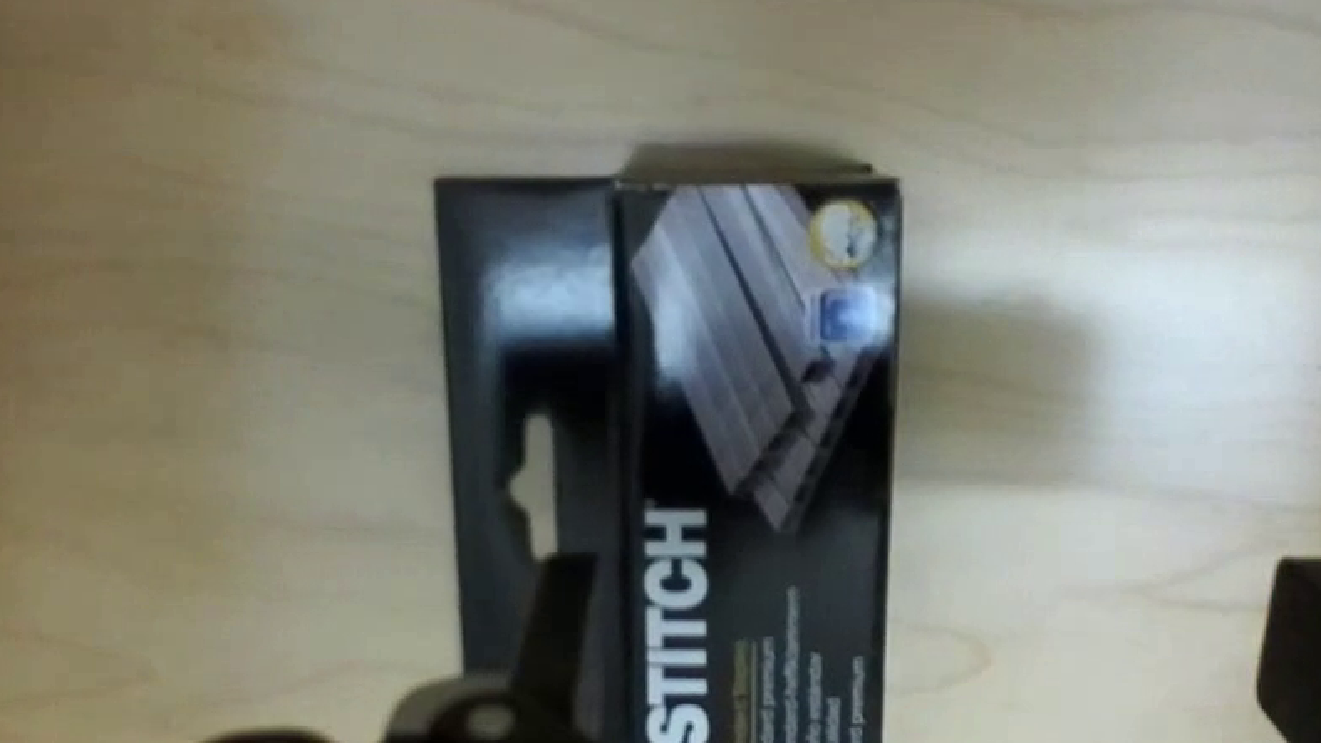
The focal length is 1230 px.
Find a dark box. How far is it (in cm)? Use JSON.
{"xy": [711, 388], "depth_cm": 18.9}
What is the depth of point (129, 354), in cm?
20.9
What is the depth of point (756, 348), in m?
0.187
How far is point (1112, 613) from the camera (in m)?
0.226
